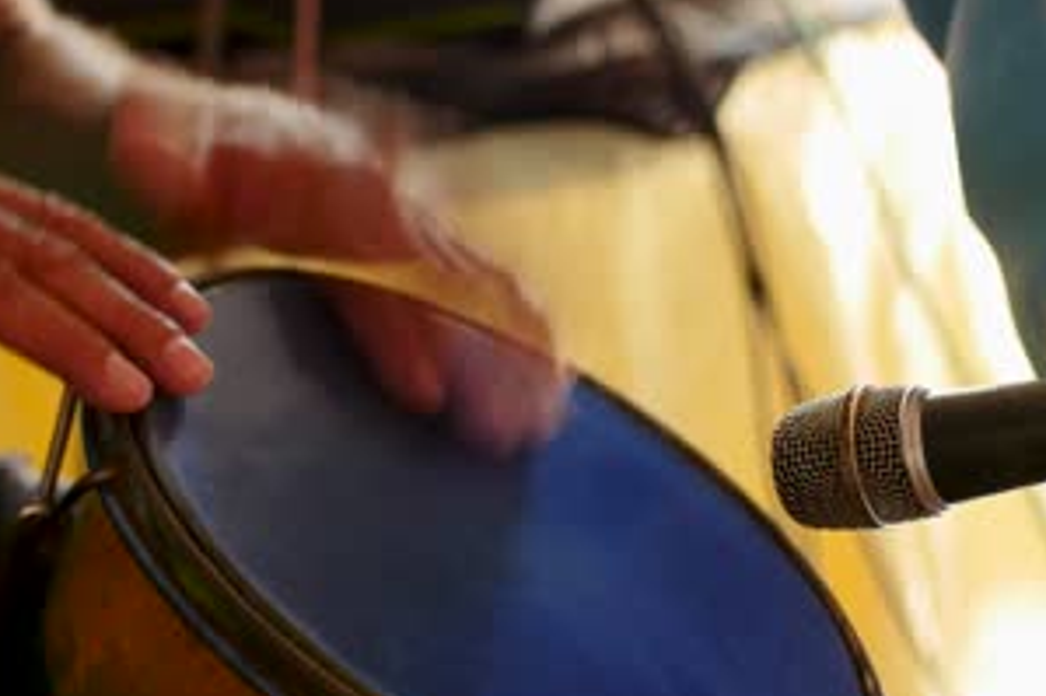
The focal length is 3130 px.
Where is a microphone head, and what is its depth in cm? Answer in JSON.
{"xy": [851, 459], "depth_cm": 107.4}
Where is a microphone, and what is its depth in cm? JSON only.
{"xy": [921, 449], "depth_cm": 106.6}
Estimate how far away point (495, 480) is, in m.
1.60
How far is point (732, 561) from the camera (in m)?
1.59
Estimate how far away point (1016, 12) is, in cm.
119.2
